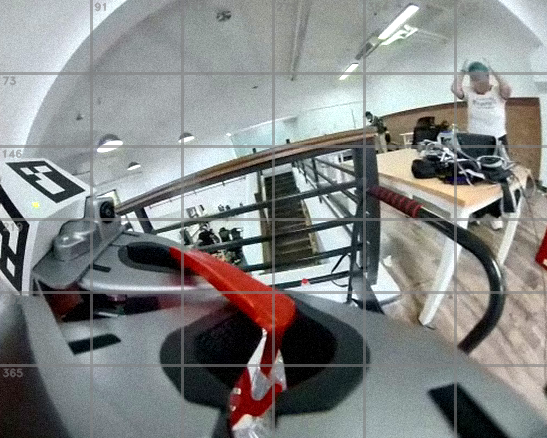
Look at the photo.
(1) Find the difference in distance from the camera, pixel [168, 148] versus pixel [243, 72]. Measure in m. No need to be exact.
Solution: Roughly 2.0 m
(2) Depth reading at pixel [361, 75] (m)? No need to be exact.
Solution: Roughly 4.5 m
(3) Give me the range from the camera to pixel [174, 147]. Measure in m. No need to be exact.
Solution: Roughly 5.9 m
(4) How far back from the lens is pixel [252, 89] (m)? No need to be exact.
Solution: Roughly 4.8 m
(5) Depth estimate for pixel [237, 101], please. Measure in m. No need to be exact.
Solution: Roughly 5.1 m
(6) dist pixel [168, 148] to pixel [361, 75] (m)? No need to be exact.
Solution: Roughly 8.3 m
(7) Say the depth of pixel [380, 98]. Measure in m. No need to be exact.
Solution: Roughly 4.5 m
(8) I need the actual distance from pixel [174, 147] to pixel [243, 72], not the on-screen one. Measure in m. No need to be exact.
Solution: Roughly 4.1 m
